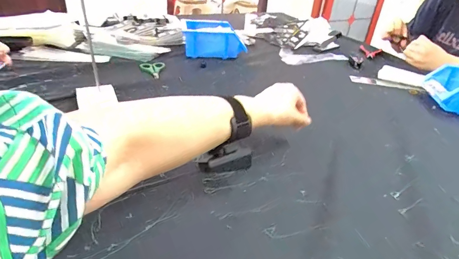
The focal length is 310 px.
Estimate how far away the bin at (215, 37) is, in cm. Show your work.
Edges: (185, 45), (247, 47)
True size ≈ 18.4 cm
Size in pixels = √((247 - 185)² + (47 - 45)²) = 62 px
Distance from the camera = focal length · true size / size in pixels = 310 · 18.4 / 62 = 92.0 cm
